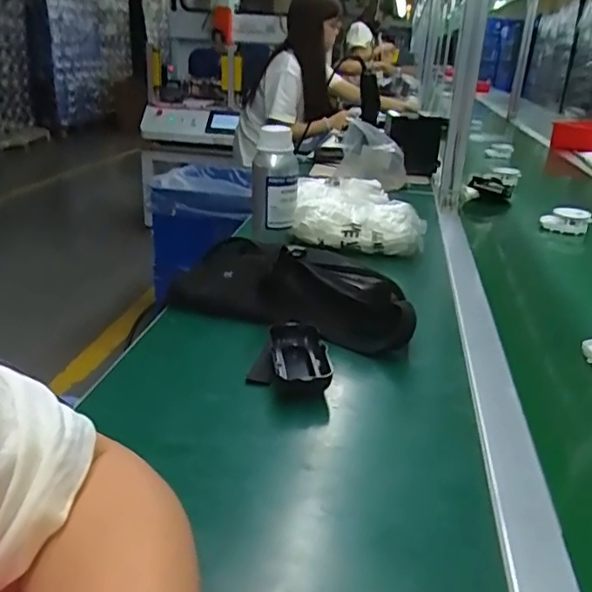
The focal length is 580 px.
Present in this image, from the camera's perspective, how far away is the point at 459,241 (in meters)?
1.040

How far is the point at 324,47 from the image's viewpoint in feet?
9.017

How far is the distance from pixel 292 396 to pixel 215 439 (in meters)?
0.104

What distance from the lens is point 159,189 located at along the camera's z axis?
6.949ft

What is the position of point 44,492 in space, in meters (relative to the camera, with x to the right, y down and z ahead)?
(-0.113, 0.089, 0.261)

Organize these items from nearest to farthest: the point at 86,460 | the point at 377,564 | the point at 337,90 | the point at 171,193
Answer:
the point at 86,460, the point at 377,564, the point at 171,193, the point at 337,90

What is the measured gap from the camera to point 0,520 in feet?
0.828

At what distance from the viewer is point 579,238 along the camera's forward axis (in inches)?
42.13

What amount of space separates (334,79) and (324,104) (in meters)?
0.123

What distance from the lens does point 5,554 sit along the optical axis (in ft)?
0.838

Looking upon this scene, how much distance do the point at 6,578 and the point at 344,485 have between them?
0.241 metres

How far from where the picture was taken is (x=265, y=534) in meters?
0.389

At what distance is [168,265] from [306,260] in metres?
1.449

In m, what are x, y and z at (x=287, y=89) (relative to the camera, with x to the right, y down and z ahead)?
(-0.035, -0.872, 2.445)

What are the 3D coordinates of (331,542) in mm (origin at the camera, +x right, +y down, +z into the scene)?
(23, 163, 383)

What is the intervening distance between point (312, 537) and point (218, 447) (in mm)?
117

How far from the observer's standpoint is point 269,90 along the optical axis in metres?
2.602

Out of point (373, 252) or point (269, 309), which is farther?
point (373, 252)

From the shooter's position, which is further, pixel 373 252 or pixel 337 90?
pixel 337 90

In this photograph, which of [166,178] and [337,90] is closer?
[166,178]

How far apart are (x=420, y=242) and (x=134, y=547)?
0.752 m

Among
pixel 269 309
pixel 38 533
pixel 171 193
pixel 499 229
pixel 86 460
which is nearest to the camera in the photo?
pixel 38 533

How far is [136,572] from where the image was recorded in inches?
9.43
